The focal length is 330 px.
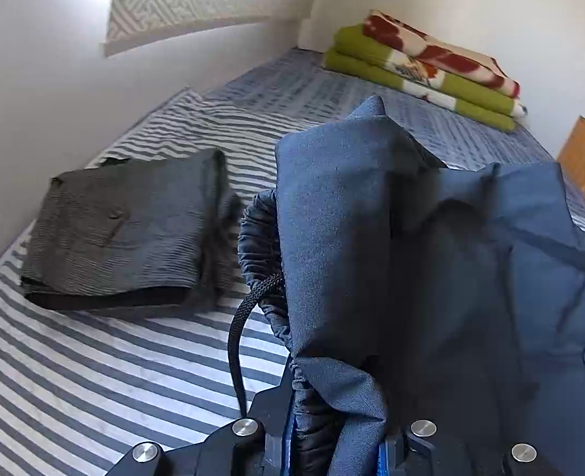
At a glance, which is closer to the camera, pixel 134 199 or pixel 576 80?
pixel 134 199

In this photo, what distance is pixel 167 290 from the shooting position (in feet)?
1.154

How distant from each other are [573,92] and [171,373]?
6.742 ft

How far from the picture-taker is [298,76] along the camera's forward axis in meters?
1.287

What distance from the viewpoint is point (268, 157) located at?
678mm

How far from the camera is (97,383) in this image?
0.936ft

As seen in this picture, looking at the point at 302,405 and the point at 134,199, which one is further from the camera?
the point at 134,199

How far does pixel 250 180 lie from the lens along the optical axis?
0.600m

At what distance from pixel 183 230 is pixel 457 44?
179.6cm

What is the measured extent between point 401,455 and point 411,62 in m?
1.665

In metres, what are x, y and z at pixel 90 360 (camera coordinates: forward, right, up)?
(0.303, -0.231, -0.127)

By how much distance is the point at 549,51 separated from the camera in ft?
3.817

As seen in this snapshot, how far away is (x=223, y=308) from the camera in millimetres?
379

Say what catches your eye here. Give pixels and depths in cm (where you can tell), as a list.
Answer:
- folded dark navy pants (446, 273)
- striped bed (61, 381): 27.5 cm
- black drawstring (235, 338)

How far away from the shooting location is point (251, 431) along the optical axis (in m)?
0.069

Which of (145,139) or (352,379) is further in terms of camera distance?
(145,139)

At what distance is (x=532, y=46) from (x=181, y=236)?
191.7 centimetres

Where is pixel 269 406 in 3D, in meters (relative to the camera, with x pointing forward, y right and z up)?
(0.081, -0.007, -0.045)
